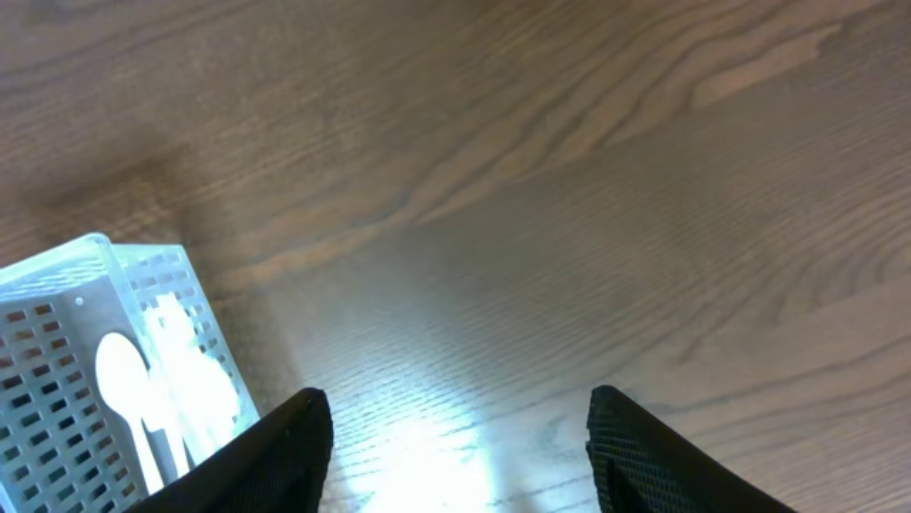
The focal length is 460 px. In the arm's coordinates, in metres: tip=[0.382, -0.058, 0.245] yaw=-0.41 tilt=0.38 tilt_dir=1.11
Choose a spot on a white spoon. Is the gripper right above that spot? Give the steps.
White spoon: pixel (121, 372)
Where the gripper would land: (445, 282)
Error right in the image ≈ -0.247 m
Error up in the image ≈ -0.069 m
Image right, in the arm's axes = (cos(yaw), sin(yaw)) = (cos(-0.41), sin(-0.41)) = (0.917, -0.399)
Image up, in the arm's axes = (-sin(yaw), cos(yaw)) = (0.399, 0.917)
Move = error right × image right + error up × image up = -0.247 × (0.917, -0.399) + (-0.069) × (0.399, 0.917) = (-0.254, 0.035) m
New position = tip + move = (0.382, -0.058) + (-0.254, 0.035) = (0.128, -0.023) m
Length of the move = √((-0.254)² + 0.035²) = 0.256 m
Lined up (within 0.02 m)? 0.256 ≥ 0.02, so no
